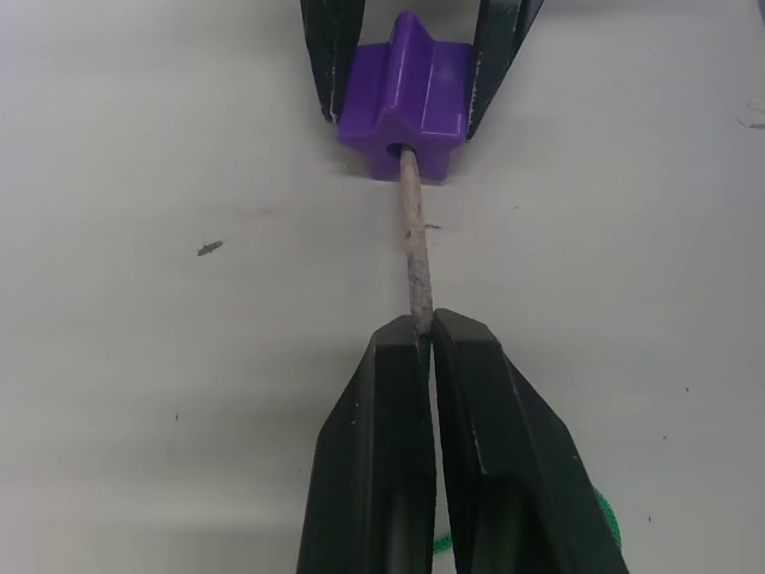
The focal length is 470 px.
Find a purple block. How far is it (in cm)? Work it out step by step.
Pixel: (408, 83)
Opposite edges: (392, 178), (424, 29)
Apparent size = √((424 − 392)² + (178 − 29)²) = 152 px
Actual size ≈ 3.9 cm
Depth = focal length × actual size ÷ apparent size = 470 × 3.9 ÷ 152 = 12.1 cm
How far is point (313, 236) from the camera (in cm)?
13.2
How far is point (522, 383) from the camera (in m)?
0.072
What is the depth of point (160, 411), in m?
0.120
